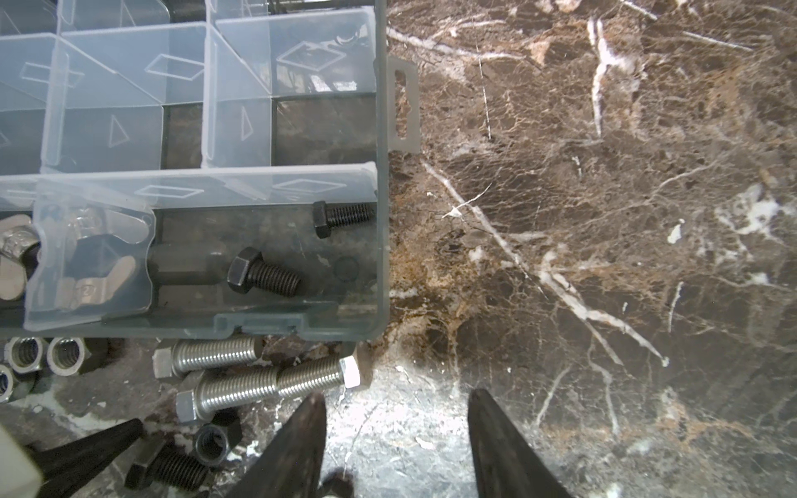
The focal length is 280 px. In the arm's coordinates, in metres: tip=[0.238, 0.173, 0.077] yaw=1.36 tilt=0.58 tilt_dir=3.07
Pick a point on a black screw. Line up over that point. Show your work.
Black screw: at (250, 272)
Spot straight below the gripper: (406, 353)
Offset right in the image: about -0.082 m
Offset up in the image: about 0.044 m
Image right, in the arm's axes = (cos(yaw), sin(yaw)) = (cos(1.36), sin(1.36)) = (0.209, 0.978)
Image up, in the arm's axes = (-sin(yaw), cos(yaw)) = (-0.978, 0.209)
Move = offset right * image right + offset up * image up = -0.082 * (0.209, 0.978) + 0.044 * (-0.978, 0.209) = (-0.060, -0.071) m
Goal = tip + move = (0.238, 0.173) + (-0.060, -0.071) = (0.178, 0.102) m
Distance to move = sqrt((-0.060)^2 + (-0.071)^2) = 0.093 m
Lined up already (within 0.02 m)? 0.093 >= 0.02, so no
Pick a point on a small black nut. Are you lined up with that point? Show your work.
Small black nut: at (220, 434)
Spot straight below the gripper: (406, 353)
Offset right in the image: about -0.109 m
Offset up in the image: about -0.043 m
Image right, in the arm's axes = (cos(yaw), sin(yaw)) = (cos(1.36), sin(1.36)) = (0.209, 0.978)
Image up, in the arm's axes = (-sin(yaw), cos(yaw)) = (-0.978, 0.209)
Move = offset right * image right + offset up * image up = -0.109 * (0.209, 0.978) + (-0.043) * (-0.978, 0.209) = (0.019, -0.116) m
Goal = tip + move = (0.238, 0.173) + (0.019, -0.116) = (0.257, 0.057) m
Distance to move = sqrt(0.019^2 + (-0.116)^2) = 0.118 m
Lined up (within 0.02 m)? 0.118 >= 0.02, so no
